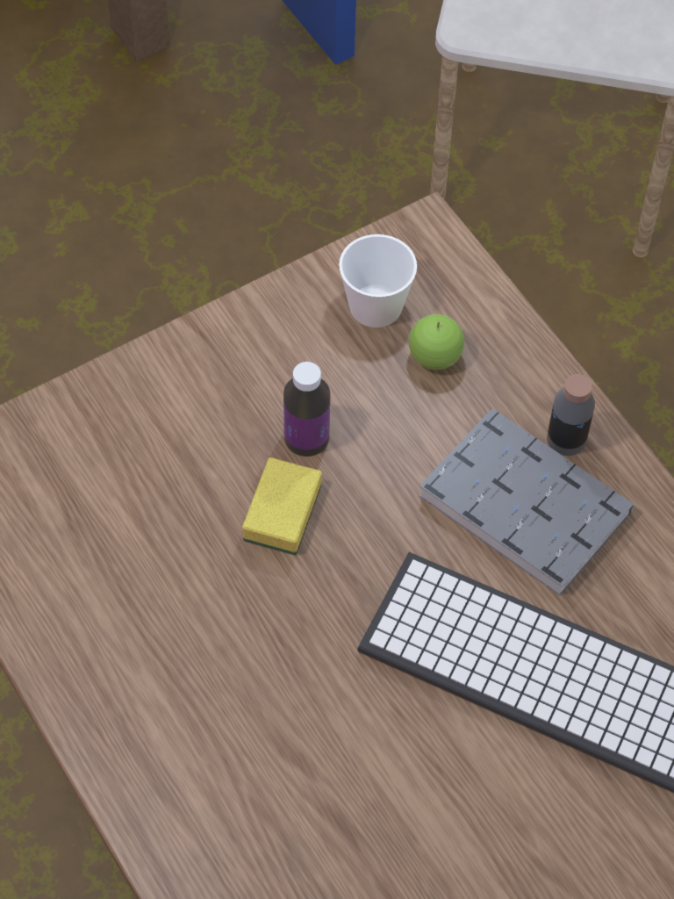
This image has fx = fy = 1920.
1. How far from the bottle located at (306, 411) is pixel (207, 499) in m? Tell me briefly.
0.16 m
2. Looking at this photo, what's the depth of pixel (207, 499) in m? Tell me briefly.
Roughly 2.16 m from the viewpoint.
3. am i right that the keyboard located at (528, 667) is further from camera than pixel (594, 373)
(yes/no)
no
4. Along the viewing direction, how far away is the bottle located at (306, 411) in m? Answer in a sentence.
Its depth is about 2.11 m.
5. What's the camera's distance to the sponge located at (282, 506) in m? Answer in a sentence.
I'd say 2.12 m.
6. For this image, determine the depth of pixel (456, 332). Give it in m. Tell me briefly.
Looks like 2.22 m.
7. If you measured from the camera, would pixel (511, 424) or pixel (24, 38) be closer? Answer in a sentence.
I'd say pixel (511, 424).
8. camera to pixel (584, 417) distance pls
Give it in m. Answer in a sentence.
The depth is 2.13 m.
